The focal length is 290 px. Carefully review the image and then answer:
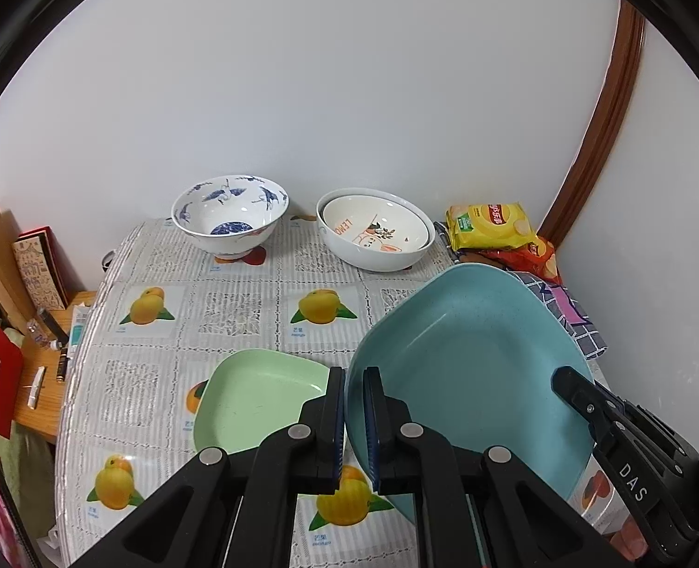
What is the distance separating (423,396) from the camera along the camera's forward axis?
13.3cm

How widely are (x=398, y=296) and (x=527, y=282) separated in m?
0.256

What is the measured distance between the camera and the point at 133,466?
0.605 ft

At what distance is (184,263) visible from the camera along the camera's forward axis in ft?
1.293

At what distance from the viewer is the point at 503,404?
0.451 ft

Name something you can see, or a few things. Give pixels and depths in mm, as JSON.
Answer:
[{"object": "table", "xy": [246, 305], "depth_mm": 362}, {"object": "wide white bowl", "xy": [378, 233], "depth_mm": 513}, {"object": "big teal plate", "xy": [469, 351], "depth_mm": 150}]

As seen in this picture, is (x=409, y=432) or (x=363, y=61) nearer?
(x=409, y=432)

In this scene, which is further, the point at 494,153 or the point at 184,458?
the point at 494,153

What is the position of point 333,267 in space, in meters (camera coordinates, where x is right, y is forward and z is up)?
(-0.025, 0.446, 0.026)

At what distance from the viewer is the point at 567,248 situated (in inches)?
24.23

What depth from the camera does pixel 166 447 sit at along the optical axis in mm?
212

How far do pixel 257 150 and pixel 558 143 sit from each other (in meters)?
0.660

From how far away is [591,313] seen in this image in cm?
53.0

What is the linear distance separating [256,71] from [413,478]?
0.499 metres

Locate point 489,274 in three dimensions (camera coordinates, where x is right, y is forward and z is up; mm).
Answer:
(83, 156, 6)

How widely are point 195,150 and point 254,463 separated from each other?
504 mm

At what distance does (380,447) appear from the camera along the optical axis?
70 millimetres

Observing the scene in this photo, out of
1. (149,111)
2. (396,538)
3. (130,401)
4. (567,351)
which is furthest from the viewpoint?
(149,111)
